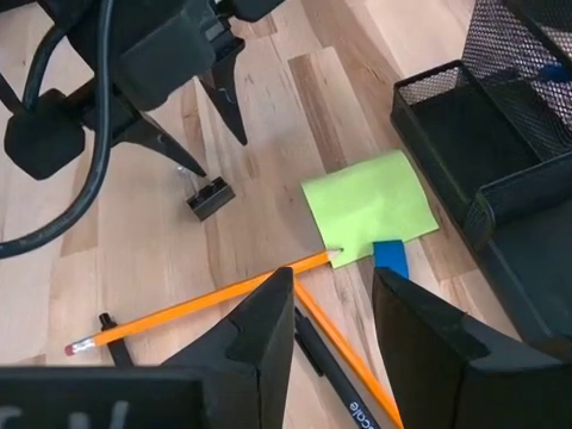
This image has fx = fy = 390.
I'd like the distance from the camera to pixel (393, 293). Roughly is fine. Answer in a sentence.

The camera's distance to pixel (393, 293) comes out to 8 centimeters.

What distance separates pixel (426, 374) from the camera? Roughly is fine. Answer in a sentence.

In camera coordinates, pixel (426, 374) has a depth of 7 centimeters.

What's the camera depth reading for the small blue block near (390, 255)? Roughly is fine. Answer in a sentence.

The small blue block near (390, 255) sits 25 centimeters from the camera.

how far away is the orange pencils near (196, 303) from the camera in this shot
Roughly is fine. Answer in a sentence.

From the viewpoint of this photo, the orange pencils near (196, 303) are 25 centimeters away.

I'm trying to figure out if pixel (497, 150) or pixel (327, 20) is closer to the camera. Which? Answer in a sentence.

From the camera's viewpoint, the closer of pixel (497, 150) and pixel (327, 20) is pixel (497, 150).

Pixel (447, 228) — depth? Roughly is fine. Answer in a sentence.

The estimated depth of pixel (447, 228) from the camera is 25 centimeters.

